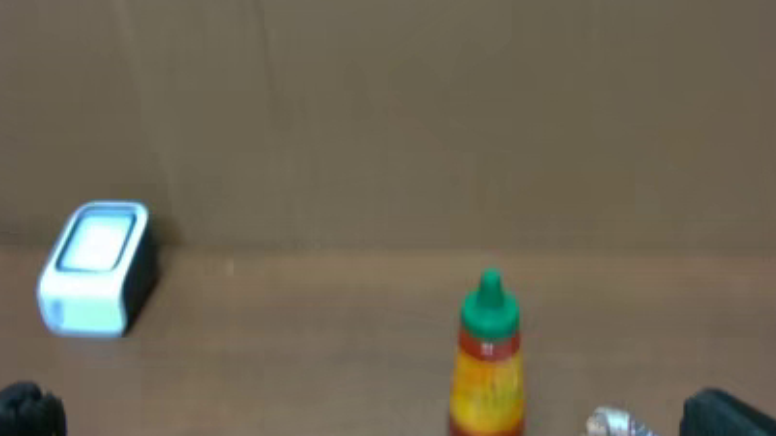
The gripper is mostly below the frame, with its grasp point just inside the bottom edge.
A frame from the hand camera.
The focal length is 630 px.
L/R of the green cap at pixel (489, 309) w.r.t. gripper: right
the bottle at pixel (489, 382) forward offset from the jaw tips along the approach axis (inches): 10.8
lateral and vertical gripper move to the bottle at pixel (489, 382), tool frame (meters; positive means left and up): -0.074, -0.239
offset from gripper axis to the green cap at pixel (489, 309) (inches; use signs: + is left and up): -2.8, -7.1
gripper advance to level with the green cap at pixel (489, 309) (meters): 0.281
